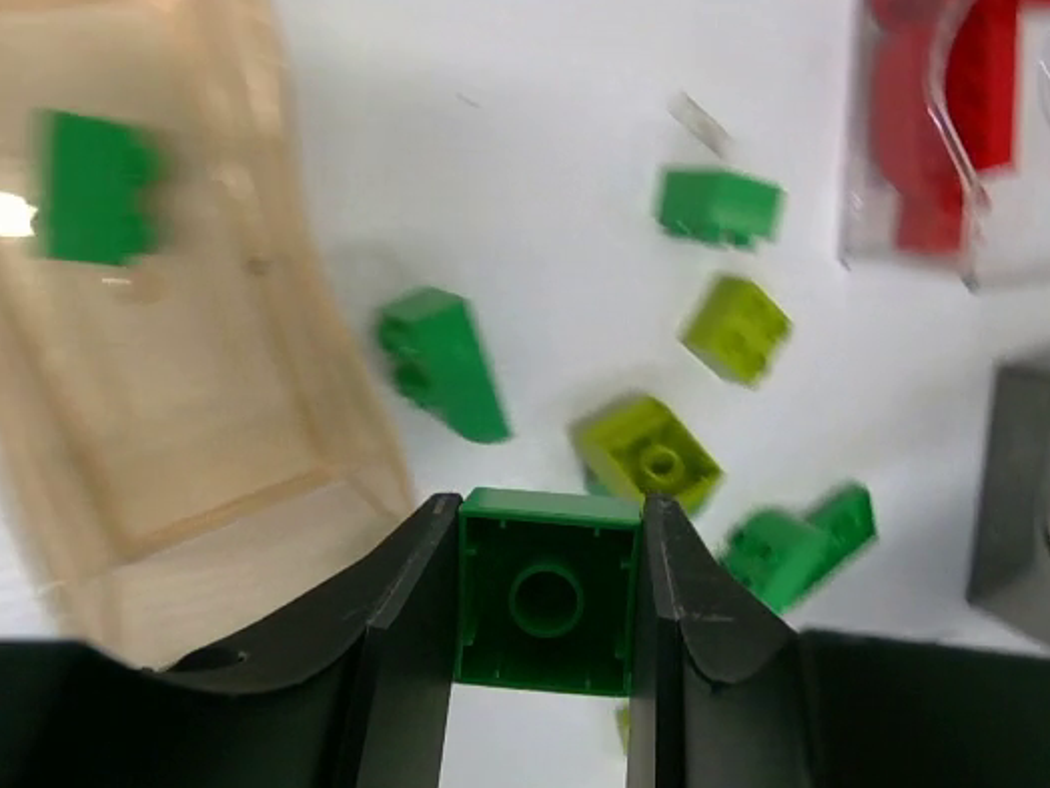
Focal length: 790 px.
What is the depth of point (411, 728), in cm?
10.6
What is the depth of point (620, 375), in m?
0.300
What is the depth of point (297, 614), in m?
0.089
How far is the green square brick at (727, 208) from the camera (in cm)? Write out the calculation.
Physical size ≈ 4.3 cm
Edges: (659, 197), (780, 217)
Size in the image = √((780 − 659)² + (217 − 197)²) = 123 px
Distance = focal length × physical size / size in the image = 790 × 4.3 / 123 = 27.6 cm
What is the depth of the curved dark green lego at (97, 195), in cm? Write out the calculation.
Physical size ≈ 3.4 cm
Edges: (96, 263), (99, 118)
Size in the image = √((99 − 96)² + (263 − 118)²) = 145 px
Distance = focal length × physical size / size in the image = 790 × 3.4 / 145 = 18.5 cm
